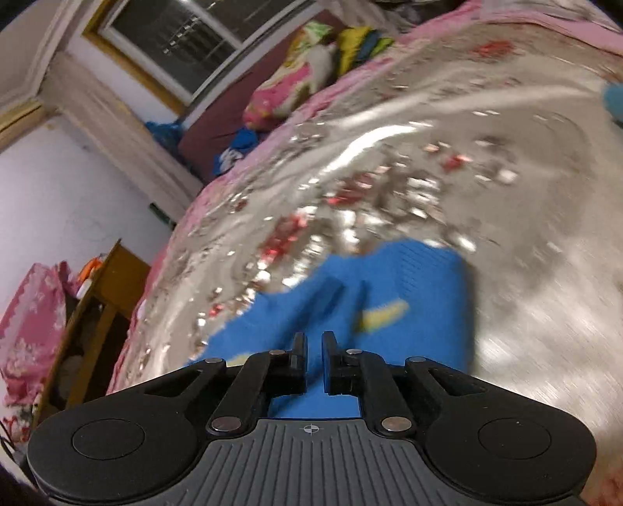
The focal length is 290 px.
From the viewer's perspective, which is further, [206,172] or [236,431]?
[206,172]

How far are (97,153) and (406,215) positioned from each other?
2.760 meters

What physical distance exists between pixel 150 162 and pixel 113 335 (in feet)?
4.795

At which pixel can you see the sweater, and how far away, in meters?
[350, 304], 0.250 meters

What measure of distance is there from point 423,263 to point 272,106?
5.126 ft

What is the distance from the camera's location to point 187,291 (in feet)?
1.903

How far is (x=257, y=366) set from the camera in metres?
0.085

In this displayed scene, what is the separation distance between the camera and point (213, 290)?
1.671 ft

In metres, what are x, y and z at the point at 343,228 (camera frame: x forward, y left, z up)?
(0.353, -0.038, 0.050)

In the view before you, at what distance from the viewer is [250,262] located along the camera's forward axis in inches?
18.60

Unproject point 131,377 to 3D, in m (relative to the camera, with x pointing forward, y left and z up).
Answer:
(0.598, 0.457, -0.275)

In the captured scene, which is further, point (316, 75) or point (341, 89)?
point (316, 75)

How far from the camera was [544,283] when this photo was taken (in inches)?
5.90

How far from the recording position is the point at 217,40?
168.9cm

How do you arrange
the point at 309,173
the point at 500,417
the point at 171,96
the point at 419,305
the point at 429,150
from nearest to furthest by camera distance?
the point at 500,417 → the point at 419,305 → the point at 429,150 → the point at 309,173 → the point at 171,96

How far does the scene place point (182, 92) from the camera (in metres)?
1.969

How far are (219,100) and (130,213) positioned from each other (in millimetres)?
1189

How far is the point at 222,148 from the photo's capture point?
2.025 metres
